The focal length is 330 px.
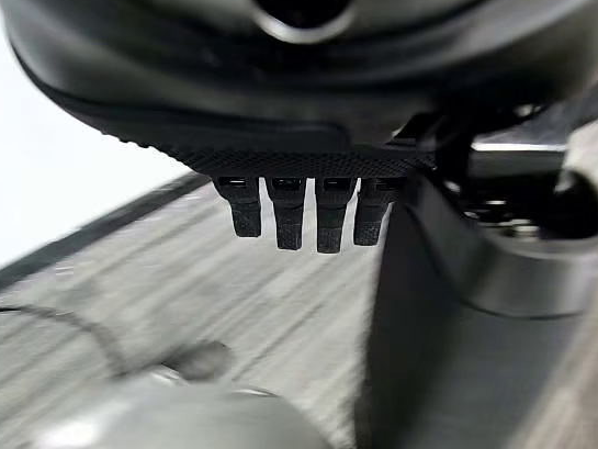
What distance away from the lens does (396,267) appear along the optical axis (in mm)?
94

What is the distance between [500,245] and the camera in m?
0.061

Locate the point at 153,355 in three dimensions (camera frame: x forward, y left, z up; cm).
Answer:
(53.9, 23.2, -20.9)

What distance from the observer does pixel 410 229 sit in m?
0.084

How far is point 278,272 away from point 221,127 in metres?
0.587

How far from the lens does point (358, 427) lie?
0.145 metres

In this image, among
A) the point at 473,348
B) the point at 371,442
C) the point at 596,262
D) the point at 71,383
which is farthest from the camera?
the point at 71,383

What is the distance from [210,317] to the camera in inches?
22.84

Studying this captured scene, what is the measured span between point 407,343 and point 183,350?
535 millimetres

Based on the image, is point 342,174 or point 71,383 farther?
point 71,383

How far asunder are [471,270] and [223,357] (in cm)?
56.8

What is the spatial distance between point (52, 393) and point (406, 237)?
0.613 metres

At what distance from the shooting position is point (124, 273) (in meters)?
0.562

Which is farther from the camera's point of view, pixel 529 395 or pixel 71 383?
pixel 71 383

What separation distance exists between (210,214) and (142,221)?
0.112 metres

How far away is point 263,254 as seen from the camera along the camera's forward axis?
2.097 ft

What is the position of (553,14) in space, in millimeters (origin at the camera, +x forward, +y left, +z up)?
(43, -34, 28)

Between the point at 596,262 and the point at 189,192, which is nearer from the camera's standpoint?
the point at 596,262

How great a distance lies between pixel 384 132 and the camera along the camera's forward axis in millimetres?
63

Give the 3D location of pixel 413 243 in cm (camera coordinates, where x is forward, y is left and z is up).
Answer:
(8.4, -3.0, -0.5)

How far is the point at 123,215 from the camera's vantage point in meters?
0.557

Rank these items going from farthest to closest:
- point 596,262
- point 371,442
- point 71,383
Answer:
point 71,383
point 371,442
point 596,262

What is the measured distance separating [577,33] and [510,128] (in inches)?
0.61
